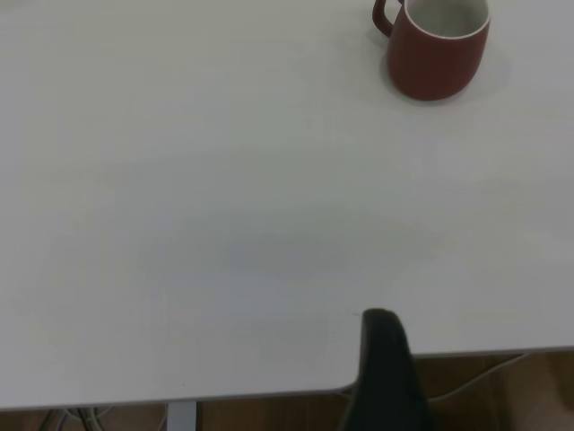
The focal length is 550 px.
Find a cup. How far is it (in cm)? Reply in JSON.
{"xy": [429, 66], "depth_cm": 53.5}
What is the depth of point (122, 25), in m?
0.625
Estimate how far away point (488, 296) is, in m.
0.484
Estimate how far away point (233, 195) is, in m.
0.529
